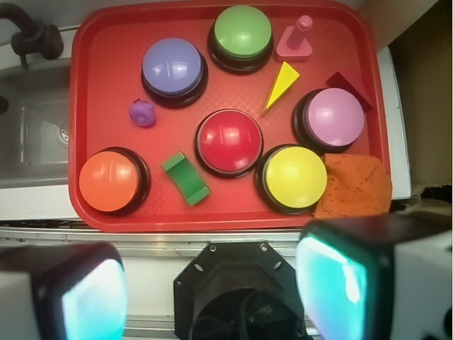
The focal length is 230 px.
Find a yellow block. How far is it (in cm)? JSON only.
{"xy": [282, 83], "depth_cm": 27.7}
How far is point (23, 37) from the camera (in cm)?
28.9
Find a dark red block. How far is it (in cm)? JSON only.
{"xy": [350, 86], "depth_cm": 27.9}
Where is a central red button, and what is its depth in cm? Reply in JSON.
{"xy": [229, 142], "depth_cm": 27.6}
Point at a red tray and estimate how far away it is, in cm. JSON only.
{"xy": [107, 42], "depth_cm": 31.5}
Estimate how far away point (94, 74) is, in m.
0.313
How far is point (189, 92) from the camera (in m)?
0.288
